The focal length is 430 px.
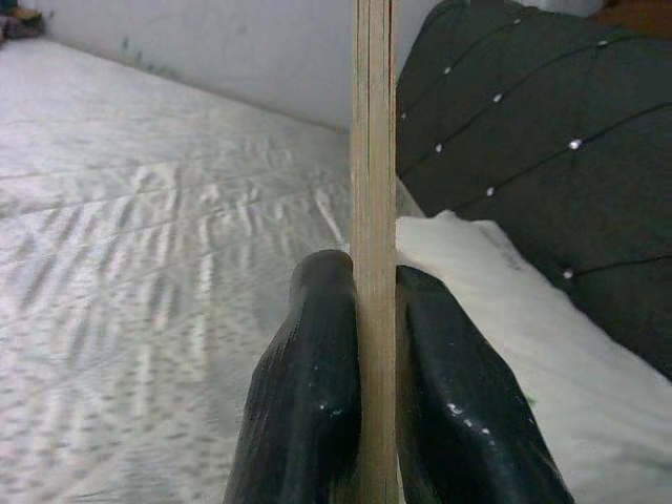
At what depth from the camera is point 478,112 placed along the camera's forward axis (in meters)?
1.050

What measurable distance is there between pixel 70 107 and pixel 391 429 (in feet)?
3.598

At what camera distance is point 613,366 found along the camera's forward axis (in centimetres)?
54.7

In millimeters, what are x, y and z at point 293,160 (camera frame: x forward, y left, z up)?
(1156, 126, 249)

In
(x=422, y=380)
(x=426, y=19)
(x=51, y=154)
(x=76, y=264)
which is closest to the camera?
(x=422, y=380)

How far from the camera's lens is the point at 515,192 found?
0.904 meters

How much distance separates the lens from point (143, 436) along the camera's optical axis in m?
0.428

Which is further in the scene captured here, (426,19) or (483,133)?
(426,19)

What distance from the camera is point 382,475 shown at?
73 mm

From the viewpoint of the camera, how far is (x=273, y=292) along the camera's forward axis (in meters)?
0.684

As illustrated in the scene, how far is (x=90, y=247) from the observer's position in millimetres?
611

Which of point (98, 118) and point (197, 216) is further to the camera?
point (98, 118)

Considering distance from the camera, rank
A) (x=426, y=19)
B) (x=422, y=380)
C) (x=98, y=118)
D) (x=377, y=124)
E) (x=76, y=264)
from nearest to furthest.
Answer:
1. (x=422, y=380)
2. (x=377, y=124)
3. (x=76, y=264)
4. (x=98, y=118)
5. (x=426, y=19)

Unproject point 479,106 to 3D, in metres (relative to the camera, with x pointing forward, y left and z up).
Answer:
(1.055, -0.345, 0.360)

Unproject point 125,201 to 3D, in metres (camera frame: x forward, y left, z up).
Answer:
(0.731, 0.368, 0.088)

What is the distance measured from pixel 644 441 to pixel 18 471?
2.036 ft

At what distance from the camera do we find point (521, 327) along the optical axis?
56.9 cm

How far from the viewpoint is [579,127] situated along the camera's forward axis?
31.34 inches

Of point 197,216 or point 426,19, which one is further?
point 426,19

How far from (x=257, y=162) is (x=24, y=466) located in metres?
0.802

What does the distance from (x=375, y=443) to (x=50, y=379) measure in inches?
19.13

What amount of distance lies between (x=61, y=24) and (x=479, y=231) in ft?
4.150

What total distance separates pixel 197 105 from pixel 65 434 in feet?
3.331
